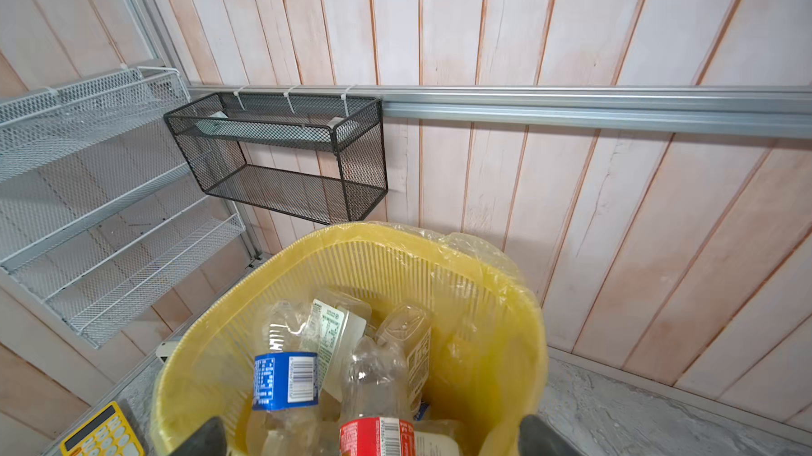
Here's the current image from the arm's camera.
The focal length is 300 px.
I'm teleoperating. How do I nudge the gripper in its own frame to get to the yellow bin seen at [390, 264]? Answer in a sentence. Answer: Go 2.4 cm to the right, 6.5 cm down and 23.1 cm forward.
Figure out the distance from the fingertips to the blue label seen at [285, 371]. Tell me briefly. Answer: The gap is 19.1 cm.
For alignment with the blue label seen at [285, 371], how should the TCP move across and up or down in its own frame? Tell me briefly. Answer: Move 7.2 cm to the left and 11.4 cm down.
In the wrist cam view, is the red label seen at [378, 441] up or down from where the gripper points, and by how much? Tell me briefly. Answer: Go 12.3 cm down.
